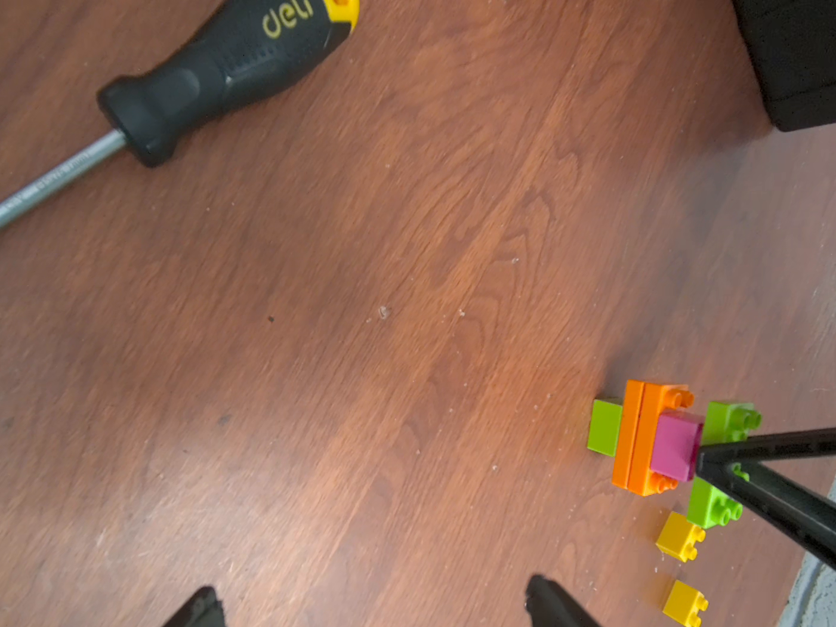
lateral gap from the fingertips to the pink brick at (678, 426)	6.9 inches to the right
lateral gap from the fingertips to the screwdriver at (260, 43)	1.4 inches to the left
the screwdriver at (260, 43) ahead of fingertips along the approach axis	3.4 inches
